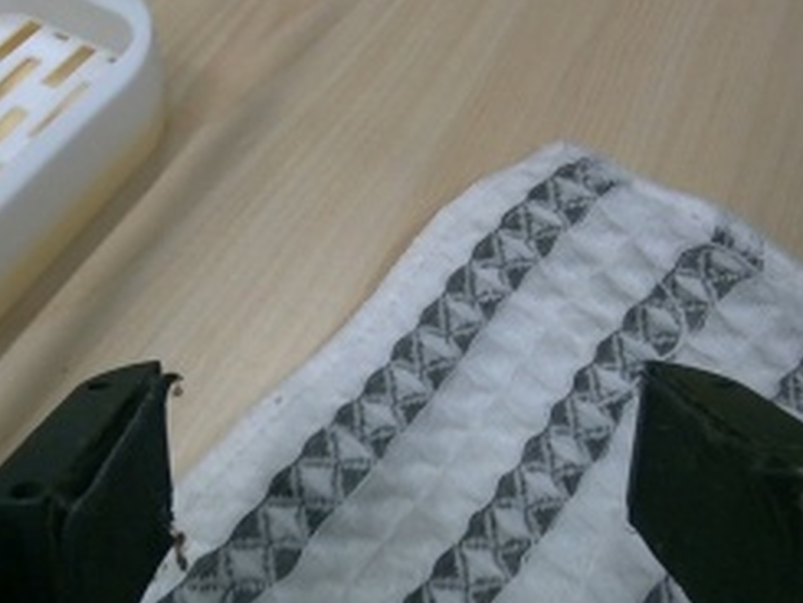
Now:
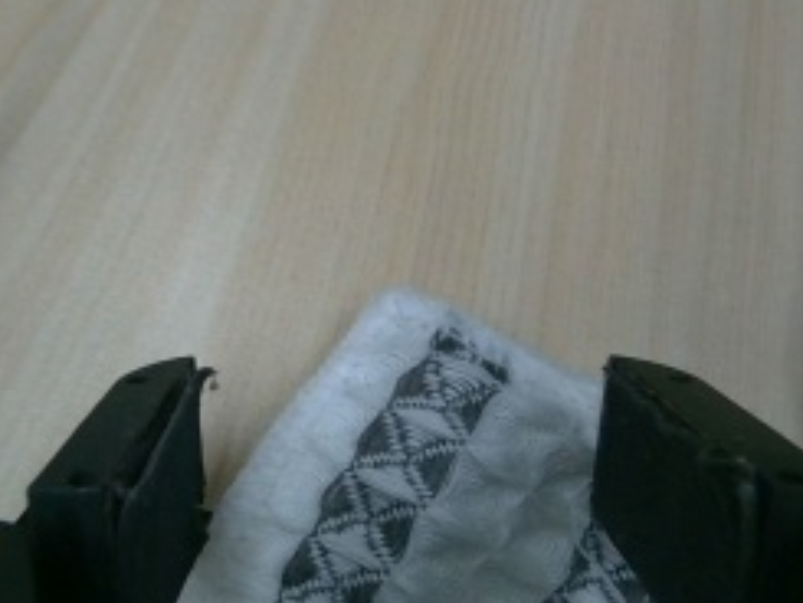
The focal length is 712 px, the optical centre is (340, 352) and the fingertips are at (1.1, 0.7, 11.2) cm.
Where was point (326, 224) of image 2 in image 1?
[518, 104]
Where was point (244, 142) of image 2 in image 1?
[471, 53]
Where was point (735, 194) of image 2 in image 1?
out of view
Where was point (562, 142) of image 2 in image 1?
[684, 87]
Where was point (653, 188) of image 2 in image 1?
[745, 123]
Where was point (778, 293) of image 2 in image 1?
out of view
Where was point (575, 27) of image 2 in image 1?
[706, 24]
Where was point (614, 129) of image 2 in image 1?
[723, 86]
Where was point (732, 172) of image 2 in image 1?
out of view
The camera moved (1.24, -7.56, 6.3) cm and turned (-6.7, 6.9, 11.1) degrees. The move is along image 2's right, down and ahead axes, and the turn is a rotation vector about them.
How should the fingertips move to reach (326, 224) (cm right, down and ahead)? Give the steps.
In image 1: (518, 104)
Lens distortion: small
Corrected for the turn = (518, 104) rotated by (6.7, -6.9, -11.1) degrees = (376, -11)
Shift in y = -11 - 224 = -235 px
Pixels from centre = -11 - 352 = -363 px
Depth = (focal length · move down - pixels from centre · move ahead) / shift = (712 · (-7.56) - (-363) · 6.3) / (-235) = (-5382.72 - (-2286.9)) / (-235) = -3095.82 / (-235) = 13.2 cm
Right of the camera = (x - centre x) · depth / focal length = (326 - 340) · 13.2 / 712 = -0.3 cm
Down from the camera = (y - centre y) · depth / focal length = (224 - 352) · 13.2 / 712 = -2.4 cm
From the fingertips = (right, down, depth) - fingertips = (-0.3, -2.4, 13.2) - (1.1, 0.7, 11.2) = (-1.4, -3.1, 2.0) cm
Between the fingers? no
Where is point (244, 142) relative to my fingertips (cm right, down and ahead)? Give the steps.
In image 1: (471, 53)
Lens distortion: small
Corrected for the turn = (471, 53) rotated by (6.7, -6.9, -11.1) degrees = (319, -59)
Shift in y = -59 - 142 = -201 px
Pixels from centre = -59 - 352 = -411 px
Depth = (focal length · move down - pixels from centre · move ahead) / shift = (712 · (-7.56) - (-411) · 6.3) / (-201) = (-5382.72 - (-2589.3)) / (-201) = -2793.42 / (-201) = 13.9 cm
Right of the camera = (x - centre x) · depth / focal length = (244 - 340) · 13.9 / 712 = -1.9 cm
Down from the camera = (y - centre y) · depth / focal length = (142 - 352) · 13.9 / 712 = -4.1 cm
From the fingertips = (right, down, depth) - fingertips = (-1.9, -4.1, 13.9) - (1.1, 0.7, 11.2) = (-3.0, -4.8, 2.7) cm
Between the fingers? no
